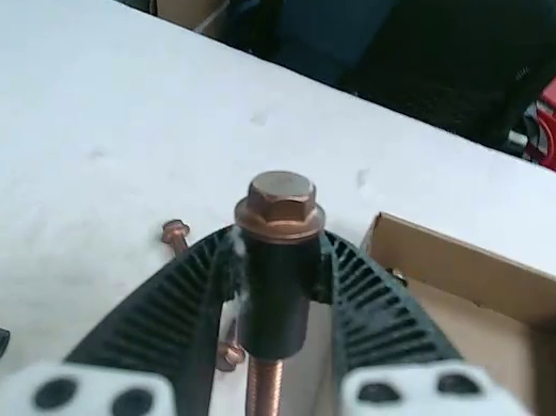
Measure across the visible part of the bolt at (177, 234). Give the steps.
True size ≈ 1.7 cm
Opposite edges: (168, 244), (187, 225)
Size in the image = sqrt((187 - 168)^2 + (244 - 225)^2) = 27 px
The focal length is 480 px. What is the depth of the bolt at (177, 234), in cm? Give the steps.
Depth = focal length * true size / size in the image = 480 * 1.7 / 27 = 30.2 cm
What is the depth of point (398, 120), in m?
0.509
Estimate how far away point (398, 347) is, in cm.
8.7
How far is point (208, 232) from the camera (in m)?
0.348
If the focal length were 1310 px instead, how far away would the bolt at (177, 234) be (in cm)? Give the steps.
Depth = focal length * true size / size in the image = 1310 * 1.7 / 27 = 82.5 cm
